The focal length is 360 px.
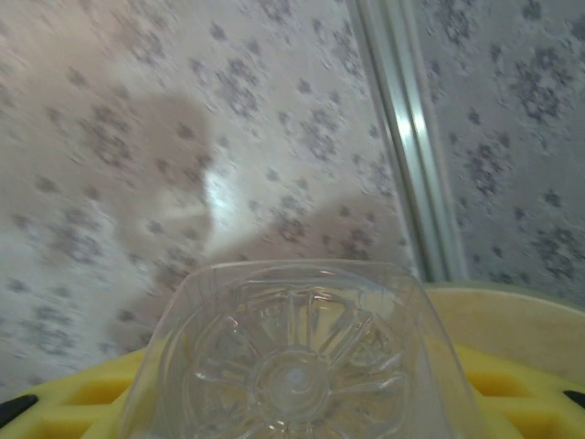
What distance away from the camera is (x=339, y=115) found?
13.69 inches

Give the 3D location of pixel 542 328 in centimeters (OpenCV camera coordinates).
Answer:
(16.1, 7.0, 22.9)

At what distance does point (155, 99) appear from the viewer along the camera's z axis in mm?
292

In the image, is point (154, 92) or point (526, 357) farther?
point (154, 92)

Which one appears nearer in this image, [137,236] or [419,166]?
[137,236]

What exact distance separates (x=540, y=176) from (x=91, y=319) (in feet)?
1.260

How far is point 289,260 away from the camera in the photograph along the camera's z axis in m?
0.363

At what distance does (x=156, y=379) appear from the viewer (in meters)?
0.072

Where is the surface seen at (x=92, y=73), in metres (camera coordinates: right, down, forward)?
(-0.156, -0.114, 0.274)

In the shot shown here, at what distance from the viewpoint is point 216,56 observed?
0.985 feet

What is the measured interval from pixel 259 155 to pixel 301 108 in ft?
0.196

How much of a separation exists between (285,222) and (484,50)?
217 millimetres

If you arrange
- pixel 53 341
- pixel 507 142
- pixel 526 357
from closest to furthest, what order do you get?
pixel 526 357
pixel 507 142
pixel 53 341

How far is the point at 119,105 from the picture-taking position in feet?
0.933

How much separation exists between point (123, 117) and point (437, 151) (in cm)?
28.5

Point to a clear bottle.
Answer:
[294,361]

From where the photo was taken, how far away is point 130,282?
0.316 meters

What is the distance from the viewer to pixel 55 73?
0.267 m
